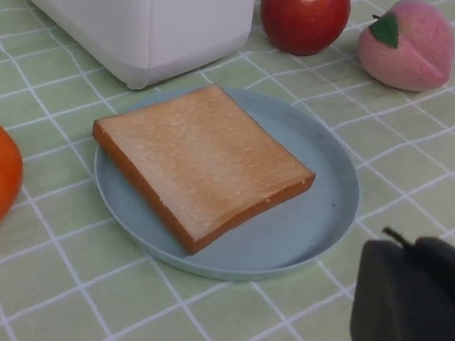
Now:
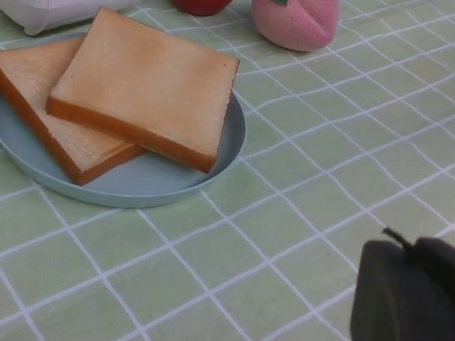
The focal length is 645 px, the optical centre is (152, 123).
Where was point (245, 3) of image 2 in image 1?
[350, 40]
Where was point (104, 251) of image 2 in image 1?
[220, 330]
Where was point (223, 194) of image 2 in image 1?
[339, 261]
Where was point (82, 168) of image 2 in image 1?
[195, 237]
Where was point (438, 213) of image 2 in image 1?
out of view
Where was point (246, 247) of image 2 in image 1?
hidden
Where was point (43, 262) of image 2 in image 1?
out of view
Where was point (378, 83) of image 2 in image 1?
out of view
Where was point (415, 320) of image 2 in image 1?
on the gripper
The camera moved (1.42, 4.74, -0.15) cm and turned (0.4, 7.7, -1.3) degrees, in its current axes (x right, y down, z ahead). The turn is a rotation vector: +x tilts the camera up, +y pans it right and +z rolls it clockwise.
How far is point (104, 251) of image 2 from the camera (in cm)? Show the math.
In image 1: (220, 330)
Lens distortion: small
Corrected for the turn = (220, 330) rotated by (-0.4, -7.7, 1.3) degrees = (128, 335)
Parallax in y = 335 - 251 = 84 px
Pixels from centre = 335 - 123 = 212 px
Depth = (focal length × move down - pixels from centre × move ahead) / parallax = (645 × 4.74 - 212 × (-0.15)) / 84 = (3057.3 - (-31.8)) / 84 = 3089.1 / 84 = 36.8 cm
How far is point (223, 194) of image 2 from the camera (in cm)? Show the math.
In image 1: (339, 261)
Lens distortion: small
Corrected for the turn = (339, 261) rotated by (-0.4, -7.7, 1.3) degrees = (245, 265)
Parallax in y = 265 - 194 = 71 px
Pixels from centre = 265 - 123 = 142 px
Depth = (focal length × move down - pixels from centre × move ahead) / parallax = (645 × 4.74 - 142 × (-0.15)) / 71 = (3057.3 - (-21.3)) / 71 = 3078.6 / 71 = 43.4 cm
